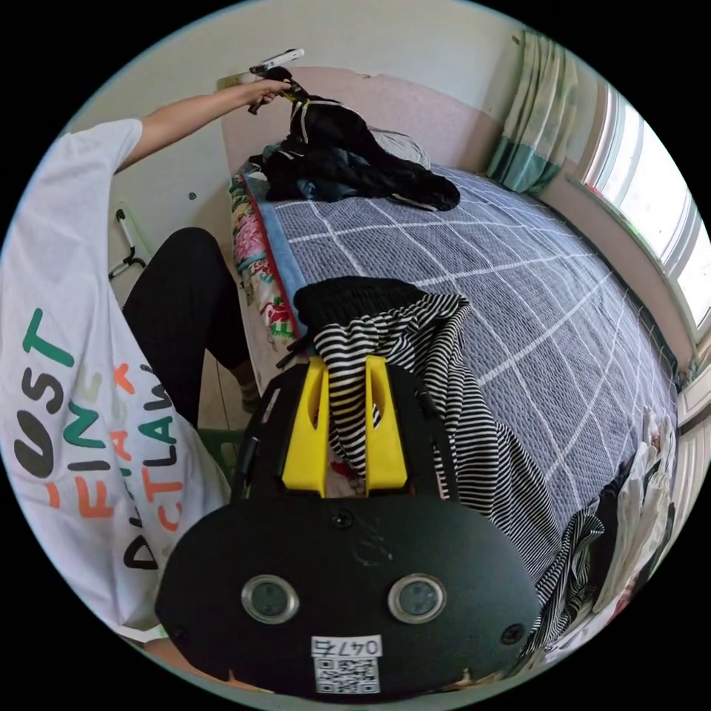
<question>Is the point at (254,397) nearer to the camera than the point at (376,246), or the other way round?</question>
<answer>It's the point at (376,246).</answer>
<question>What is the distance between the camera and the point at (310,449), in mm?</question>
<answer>About 68 mm from the camera.</answer>
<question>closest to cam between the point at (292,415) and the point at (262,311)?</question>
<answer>The closer one is the point at (292,415).</answer>
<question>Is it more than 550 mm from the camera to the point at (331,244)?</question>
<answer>nope</answer>
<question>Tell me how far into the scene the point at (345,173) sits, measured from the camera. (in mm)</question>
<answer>Its depth is about 361 mm.</answer>
